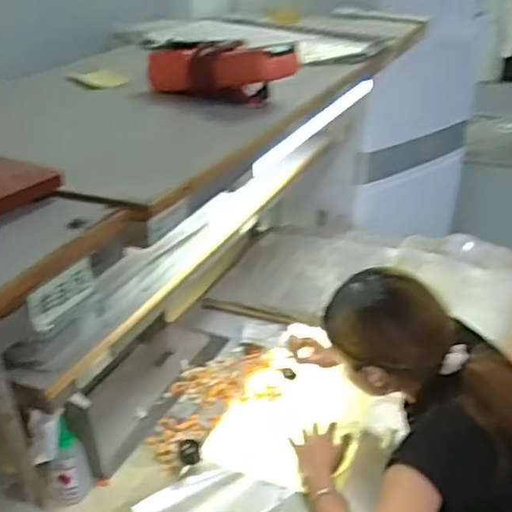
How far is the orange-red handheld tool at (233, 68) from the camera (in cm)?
72.5
